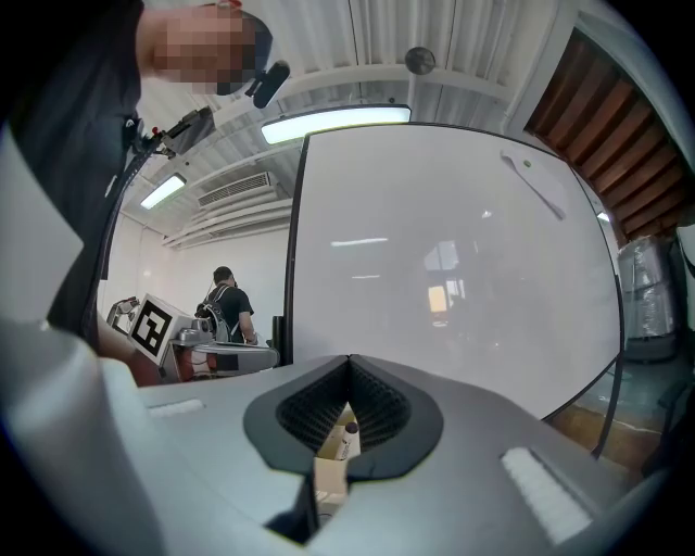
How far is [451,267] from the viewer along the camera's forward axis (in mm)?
287

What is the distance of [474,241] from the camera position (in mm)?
293

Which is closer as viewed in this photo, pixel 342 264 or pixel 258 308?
pixel 342 264

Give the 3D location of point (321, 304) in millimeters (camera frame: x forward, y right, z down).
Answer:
(300, -53, 54)

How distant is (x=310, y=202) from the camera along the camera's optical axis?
14.20 inches

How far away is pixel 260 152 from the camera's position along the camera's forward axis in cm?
154.7

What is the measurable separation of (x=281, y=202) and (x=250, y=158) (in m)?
0.768

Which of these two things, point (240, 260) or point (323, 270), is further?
point (240, 260)

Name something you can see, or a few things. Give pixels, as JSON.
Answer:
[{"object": "wooden holder", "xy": [323, 462]}, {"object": "dark-capped marker", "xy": [345, 439]}, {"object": "person", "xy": [225, 308]}]

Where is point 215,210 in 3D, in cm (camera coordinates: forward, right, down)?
(215.2, -222.4, -108.5)

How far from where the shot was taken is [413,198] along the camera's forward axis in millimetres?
333

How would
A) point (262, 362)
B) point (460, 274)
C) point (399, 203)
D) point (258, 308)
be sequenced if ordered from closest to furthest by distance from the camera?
1. point (262, 362)
2. point (460, 274)
3. point (399, 203)
4. point (258, 308)

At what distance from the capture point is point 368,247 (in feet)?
1.040

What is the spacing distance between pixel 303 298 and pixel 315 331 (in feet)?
0.223

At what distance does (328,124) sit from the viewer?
3.394 ft

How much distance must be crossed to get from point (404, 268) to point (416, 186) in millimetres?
207

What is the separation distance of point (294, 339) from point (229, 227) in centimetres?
318.9

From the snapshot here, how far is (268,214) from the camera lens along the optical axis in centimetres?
231.0
